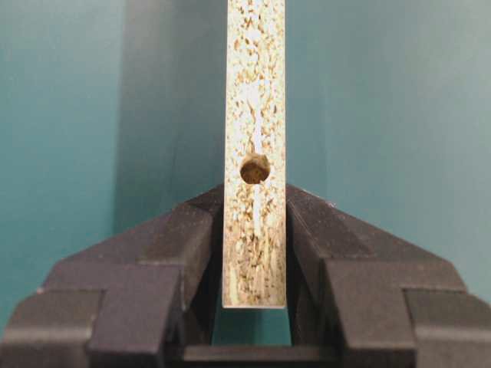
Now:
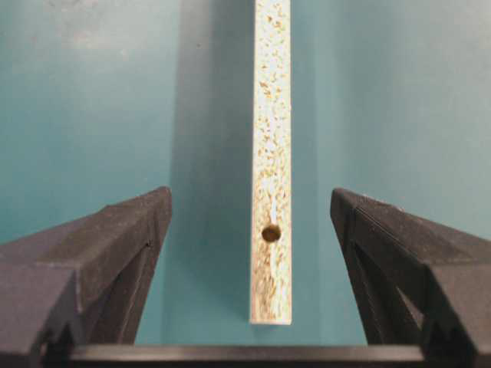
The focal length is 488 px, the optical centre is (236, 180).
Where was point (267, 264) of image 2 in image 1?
[248, 215]
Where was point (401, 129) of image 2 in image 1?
[444, 24]
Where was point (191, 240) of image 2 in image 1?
[147, 184]
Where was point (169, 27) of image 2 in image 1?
out of view
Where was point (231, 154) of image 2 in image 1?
[202, 62]
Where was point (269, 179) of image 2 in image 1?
[252, 85]
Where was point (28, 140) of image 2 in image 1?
out of view
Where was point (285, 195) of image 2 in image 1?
[276, 110]
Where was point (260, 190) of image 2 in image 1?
[237, 102]
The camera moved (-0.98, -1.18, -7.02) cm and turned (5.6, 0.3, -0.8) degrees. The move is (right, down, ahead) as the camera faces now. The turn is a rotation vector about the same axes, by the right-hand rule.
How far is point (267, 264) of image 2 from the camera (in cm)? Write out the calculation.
Match in image 1: (248, 215)
Lens distortion: small
Corrected for the turn = (248, 215) rotated by (-5.6, -0.3, 0.8) degrees = (245, 264)
Shift in x = 245 − 267 = -22 px
Pixels from centre = 245 − 236 = 9 px
Depth = (focal length × move right − pixels from centre × move ahead) ÷ shift = (488 × (-0.98) − 9 × (-7.02)) ÷ (-22) = (-478.24 − (-63.18)) ÷ (-22) = -415.06 ÷ (-22) = 18.9 cm
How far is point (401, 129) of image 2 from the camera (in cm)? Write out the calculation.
Match in image 1: (444, 24)
Lens distortion: small
Corrected for the turn = (444, 24) rotated by (-5.6, -0.3, 0.8) degrees = (438, 78)
Shift in y = 78 − 129 = -51 px
Pixels from centre = 78 − 180 = -102 px
Depth = (focal length × move down − pixels from centre × move ahead) ÷ shift = (488 × (-1.18) − (-102) × (-7.02)) ÷ (-51) = (-575.84 − 716.04) ÷ (-51) = -1291.88 ÷ (-51) = 25.3 cm
